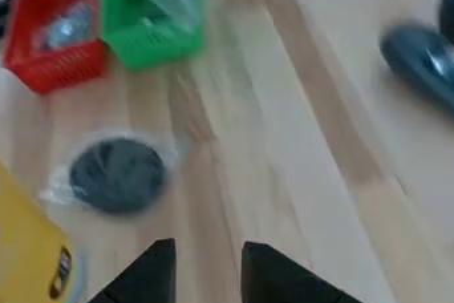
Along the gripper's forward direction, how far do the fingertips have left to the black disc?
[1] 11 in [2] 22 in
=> 1
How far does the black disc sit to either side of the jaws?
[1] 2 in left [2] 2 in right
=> 1
